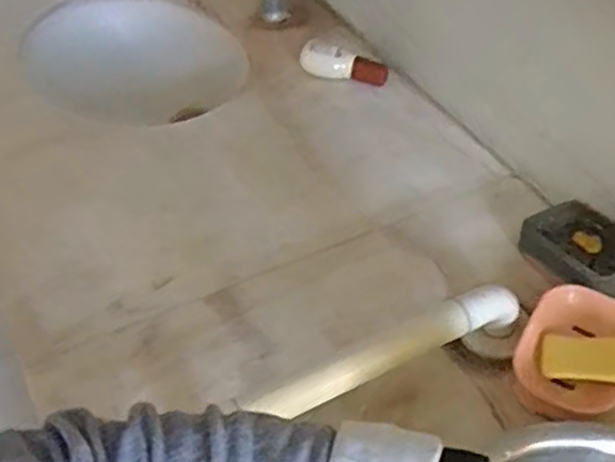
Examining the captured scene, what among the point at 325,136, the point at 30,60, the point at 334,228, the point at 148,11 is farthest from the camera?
the point at 148,11

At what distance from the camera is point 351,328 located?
0.737 meters

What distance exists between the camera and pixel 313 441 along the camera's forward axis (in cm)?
28.9

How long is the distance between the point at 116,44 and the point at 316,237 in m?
0.562

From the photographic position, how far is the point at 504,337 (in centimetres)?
69.3

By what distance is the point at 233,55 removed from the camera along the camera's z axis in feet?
3.950

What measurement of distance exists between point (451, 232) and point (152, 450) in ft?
1.974

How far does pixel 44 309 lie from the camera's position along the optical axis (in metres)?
0.760

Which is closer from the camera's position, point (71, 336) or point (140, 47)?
point (71, 336)

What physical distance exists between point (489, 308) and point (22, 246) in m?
0.520

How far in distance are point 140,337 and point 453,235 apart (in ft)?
1.181

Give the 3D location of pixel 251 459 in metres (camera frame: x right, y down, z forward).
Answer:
(-0.022, 0.090, 0.283)

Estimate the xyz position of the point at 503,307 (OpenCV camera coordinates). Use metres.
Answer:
(0.182, 0.071, 0.653)

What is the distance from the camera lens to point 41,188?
91.2 cm

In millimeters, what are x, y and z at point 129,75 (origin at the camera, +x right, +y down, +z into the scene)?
(-269, -236, 1151)

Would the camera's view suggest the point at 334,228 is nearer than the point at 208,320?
No

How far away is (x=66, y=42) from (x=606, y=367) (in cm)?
96.0

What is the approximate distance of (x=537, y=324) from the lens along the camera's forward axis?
2.211 ft

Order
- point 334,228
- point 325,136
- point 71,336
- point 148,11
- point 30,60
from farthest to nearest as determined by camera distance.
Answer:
point 148,11 > point 30,60 > point 325,136 > point 334,228 > point 71,336

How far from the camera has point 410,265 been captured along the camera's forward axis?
0.774 meters

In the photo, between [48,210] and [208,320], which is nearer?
[208,320]

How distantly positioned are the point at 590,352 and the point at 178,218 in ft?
1.524

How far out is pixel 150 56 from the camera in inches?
45.81
